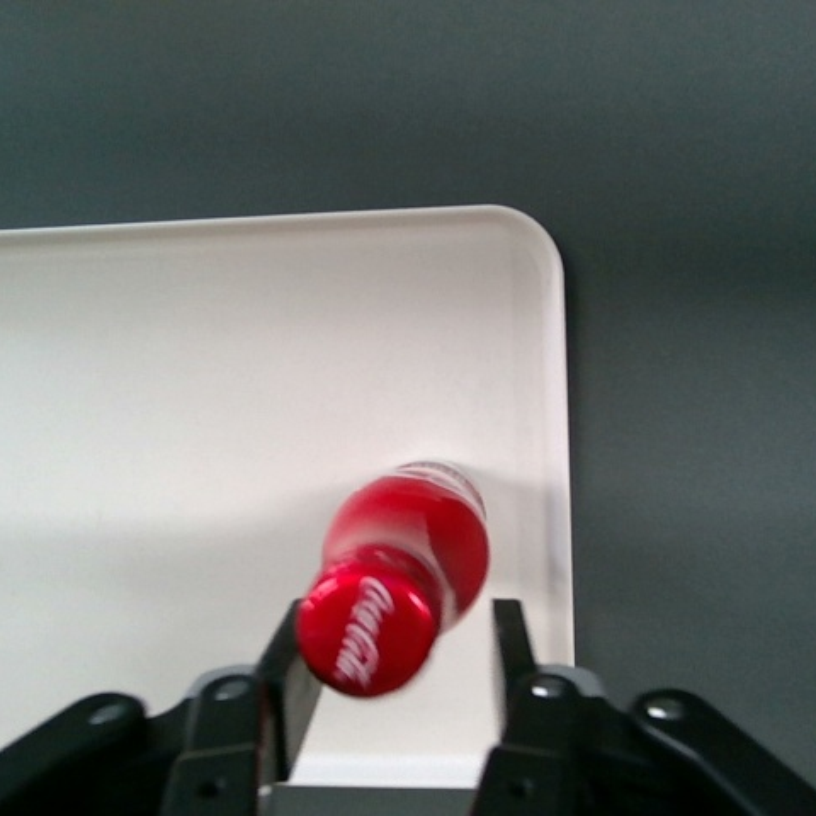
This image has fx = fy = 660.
### Where do I need to move, side to side and up and down, to be pointing at the pale tray located at (x=143, y=424) (centimetres)?
To center the pale tray located at (x=143, y=424) on the tool axis, the gripper moves 13.5 cm left and 2.5 cm up.

### What's the left/right, up/down, in/out move that gets the jaws onto the red coke bottle located at (x=407, y=543) (centimetres)?
My fingers reach the red coke bottle located at (x=407, y=543) once I move 0.3 cm right, 2.6 cm up and 1.1 cm back.

### Along the gripper's pointing direction, how far is the fingertip plane from the pale tray located at (x=143, y=424) (centimetres)?
The gripper's remaining advance to be level with the pale tray located at (x=143, y=424) is 16.6 cm.

